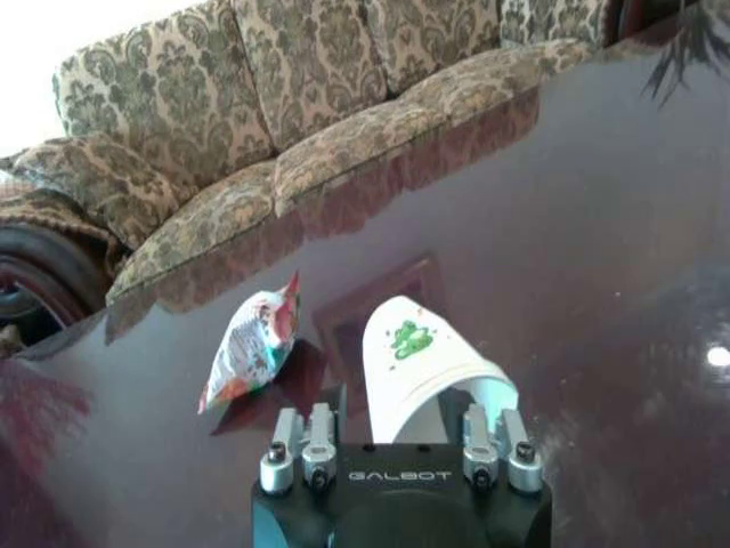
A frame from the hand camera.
Query: Estimate how far from the lens the white cup at (416, 364) is.
Result: I'd estimate 0.21 m.
Query: What's the distance to the red-and-white wrapper at (252, 341) from the camera position?
Result: Depth: 0.33 m.
Query: As seen in the photo, which lies farther from the camera: the spot at (105, 147) or the spot at (238, 71)?
Result: The spot at (238, 71) is farther.
